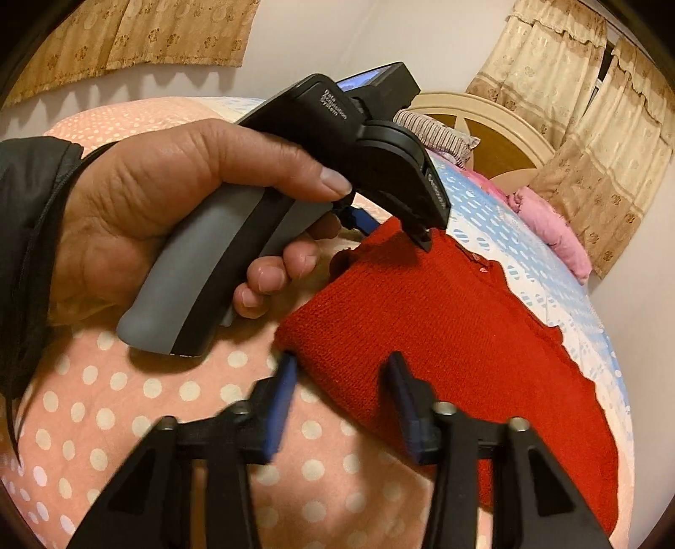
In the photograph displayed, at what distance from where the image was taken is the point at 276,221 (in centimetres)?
11.2

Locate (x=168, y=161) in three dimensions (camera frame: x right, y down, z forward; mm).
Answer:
(-57, -43, 64)

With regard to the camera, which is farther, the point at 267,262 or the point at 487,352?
the point at 487,352

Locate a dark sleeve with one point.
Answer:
(30,237)

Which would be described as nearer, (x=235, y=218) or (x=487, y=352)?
(x=235, y=218)

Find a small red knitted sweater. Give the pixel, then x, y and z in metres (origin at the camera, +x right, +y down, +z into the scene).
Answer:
(443,338), at (0.064, 0.029, 0.152)

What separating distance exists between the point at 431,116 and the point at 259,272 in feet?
6.205

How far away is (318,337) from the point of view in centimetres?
12.1

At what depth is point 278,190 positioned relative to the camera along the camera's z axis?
4.19 inches

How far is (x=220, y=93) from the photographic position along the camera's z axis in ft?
3.829

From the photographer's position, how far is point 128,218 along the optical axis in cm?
6.6

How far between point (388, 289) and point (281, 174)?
3.61 inches

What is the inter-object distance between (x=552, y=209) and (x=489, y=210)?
3.111 ft

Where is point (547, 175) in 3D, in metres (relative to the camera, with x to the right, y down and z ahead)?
(1.288, -0.722, 1.114)

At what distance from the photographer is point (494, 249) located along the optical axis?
1.303 ft

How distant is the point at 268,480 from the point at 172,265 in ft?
0.305

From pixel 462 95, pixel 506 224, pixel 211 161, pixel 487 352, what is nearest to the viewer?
pixel 211 161

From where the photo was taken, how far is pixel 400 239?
0.193 metres

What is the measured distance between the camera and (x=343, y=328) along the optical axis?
5.02 inches
